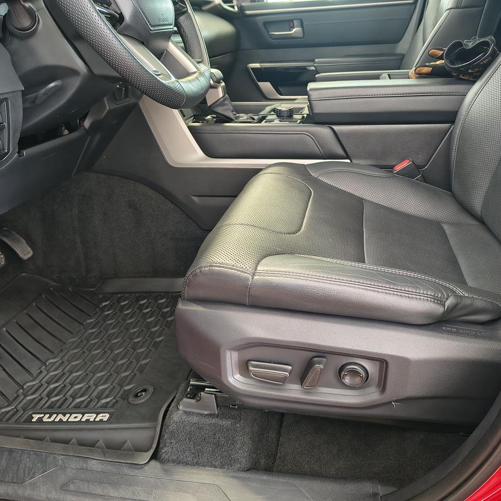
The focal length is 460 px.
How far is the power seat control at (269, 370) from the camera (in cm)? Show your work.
Edge pixels: (246, 364), (291, 371)
True size ~ 7.6 cm
Size in pixels = sqrt((291 - 246)**2 + (371 - 364)**2) = 46 px
Distance from the camera = focal length * true size / size in pixels = 460 * 7.6 / 46 = 76.0 cm
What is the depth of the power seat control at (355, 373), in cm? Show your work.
Edge pixels: (338, 375), (368, 375)
True size ~ 5.0 cm
Size in pixels = 368 - 338 = 30 px
Distance from the camera = focal length * true size / size in pixels = 460 * 5.0 / 30 = 76.7 cm
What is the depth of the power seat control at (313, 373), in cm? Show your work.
Edge pixels: (320, 357), (306, 389)
True size ~ 5.8 cm
Size in pixels = sqrt((320 - 306)**2 + (389 - 357)**2) = 35 px
Distance from the camera = focal length * true size / size in pixels = 460 * 5.8 / 35 = 76.2 cm
